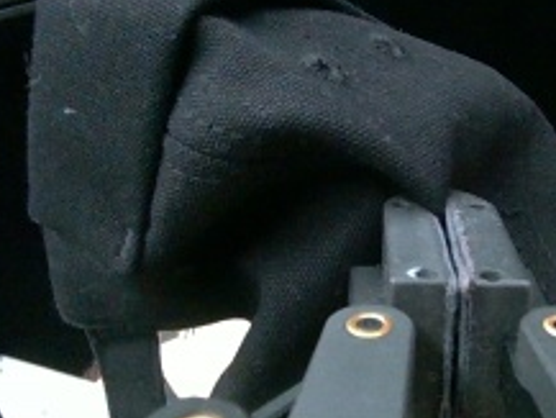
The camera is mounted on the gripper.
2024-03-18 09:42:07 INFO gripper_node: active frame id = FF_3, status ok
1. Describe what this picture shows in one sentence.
A close-up of dark woven fabric, with straps or folds hanging down, next to the dark jaws of a gripper.
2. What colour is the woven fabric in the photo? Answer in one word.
Black
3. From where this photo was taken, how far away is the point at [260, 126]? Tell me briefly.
The point at [260, 126] is at a depth of 92mm.
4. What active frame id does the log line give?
It gives FF_3.
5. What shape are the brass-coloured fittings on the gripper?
They are round, like small rings.
